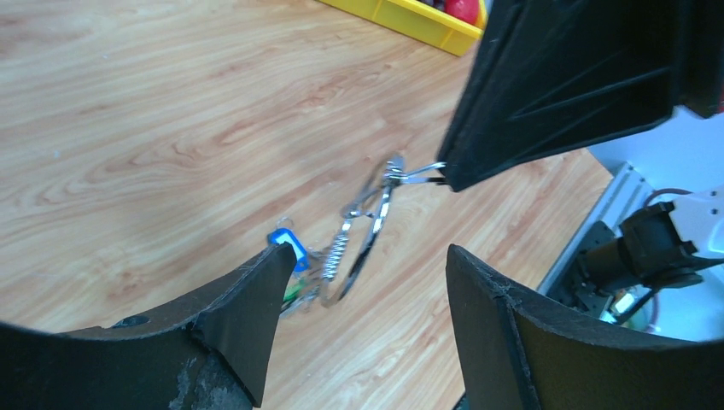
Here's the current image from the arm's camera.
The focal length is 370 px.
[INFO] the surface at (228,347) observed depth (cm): 8.6
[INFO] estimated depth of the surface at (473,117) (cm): 13.1
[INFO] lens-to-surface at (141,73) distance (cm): 38.9
